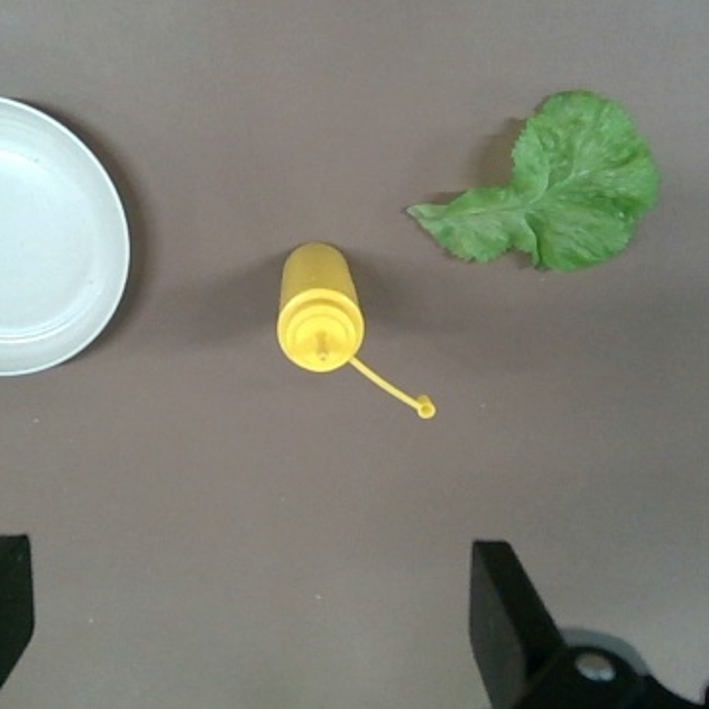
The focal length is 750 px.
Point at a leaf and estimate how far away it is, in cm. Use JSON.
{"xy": [584, 184], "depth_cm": 51.8}
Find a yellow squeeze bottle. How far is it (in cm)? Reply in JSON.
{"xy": [322, 328], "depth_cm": 39.8}
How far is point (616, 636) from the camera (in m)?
0.629
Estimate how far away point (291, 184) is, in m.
0.529
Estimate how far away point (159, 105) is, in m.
0.514
